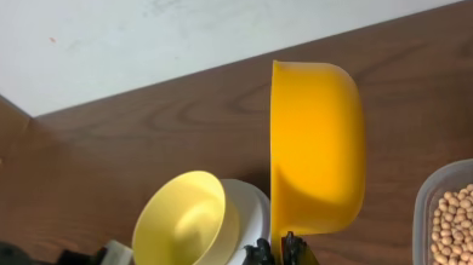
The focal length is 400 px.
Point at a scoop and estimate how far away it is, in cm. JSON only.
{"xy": [318, 140], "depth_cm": 10.1}
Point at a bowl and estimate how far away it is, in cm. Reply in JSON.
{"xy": [187, 229], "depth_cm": 44.0}
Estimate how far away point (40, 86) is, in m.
0.91
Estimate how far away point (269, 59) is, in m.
0.64
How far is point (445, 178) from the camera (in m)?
0.30
